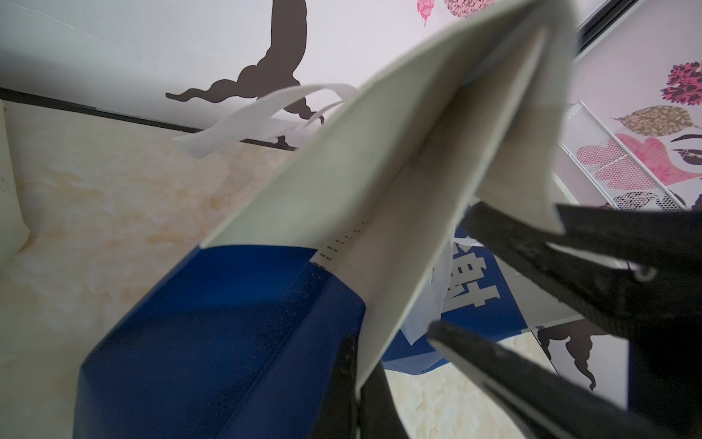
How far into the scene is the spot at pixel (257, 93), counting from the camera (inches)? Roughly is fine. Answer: Roughly 16 inches.
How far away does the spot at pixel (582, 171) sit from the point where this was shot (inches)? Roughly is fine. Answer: Roughly 23 inches.
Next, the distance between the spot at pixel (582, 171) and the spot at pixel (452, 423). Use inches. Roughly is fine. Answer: Roughly 23 inches.
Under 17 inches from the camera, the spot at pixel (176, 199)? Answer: Yes.
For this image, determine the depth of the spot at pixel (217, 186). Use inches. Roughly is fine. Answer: Roughly 13 inches.
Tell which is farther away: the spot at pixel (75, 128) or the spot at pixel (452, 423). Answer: The spot at pixel (452, 423).
